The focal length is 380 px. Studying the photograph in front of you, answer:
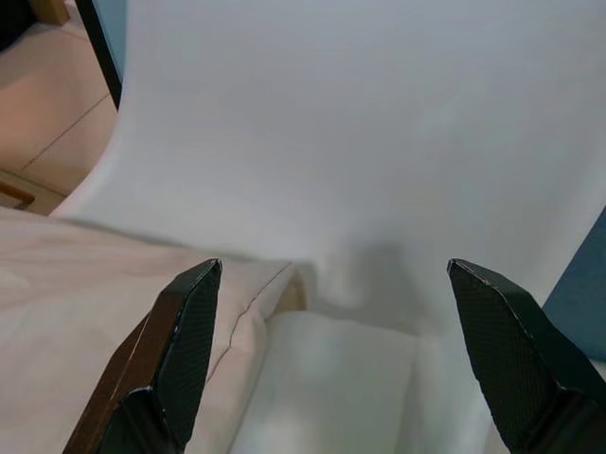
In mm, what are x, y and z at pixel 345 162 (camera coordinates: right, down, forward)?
(30, -43, 278)

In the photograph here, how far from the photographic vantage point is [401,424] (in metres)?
0.265

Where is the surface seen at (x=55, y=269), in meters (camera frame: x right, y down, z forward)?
(-0.204, 0.039, 0.319)

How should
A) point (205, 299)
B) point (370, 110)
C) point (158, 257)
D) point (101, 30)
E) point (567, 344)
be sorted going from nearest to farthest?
point (567, 344)
point (205, 299)
point (370, 110)
point (158, 257)
point (101, 30)

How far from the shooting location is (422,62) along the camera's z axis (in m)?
0.228

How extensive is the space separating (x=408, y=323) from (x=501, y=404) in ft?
0.696

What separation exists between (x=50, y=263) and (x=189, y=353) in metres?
0.305

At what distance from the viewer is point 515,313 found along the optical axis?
79 mm

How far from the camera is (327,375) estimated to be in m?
0.279

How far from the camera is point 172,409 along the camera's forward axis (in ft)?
0.240

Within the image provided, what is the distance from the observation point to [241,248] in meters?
0.330

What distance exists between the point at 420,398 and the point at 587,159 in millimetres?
181

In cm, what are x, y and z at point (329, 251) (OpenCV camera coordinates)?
(2.1, 2.3, 30.3)

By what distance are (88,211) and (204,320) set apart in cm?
32.1

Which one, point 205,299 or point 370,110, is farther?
point 370,110

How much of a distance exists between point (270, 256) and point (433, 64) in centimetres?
18.6

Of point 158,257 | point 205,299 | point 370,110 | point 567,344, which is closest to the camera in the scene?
point 567,344

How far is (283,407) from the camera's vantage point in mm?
275

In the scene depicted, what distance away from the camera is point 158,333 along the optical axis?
0.076m

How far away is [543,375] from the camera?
6.9cm

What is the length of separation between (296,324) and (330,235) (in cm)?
7.3

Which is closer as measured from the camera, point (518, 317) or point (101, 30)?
point (518, 317)

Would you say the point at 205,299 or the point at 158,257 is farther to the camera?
the point at 158,257
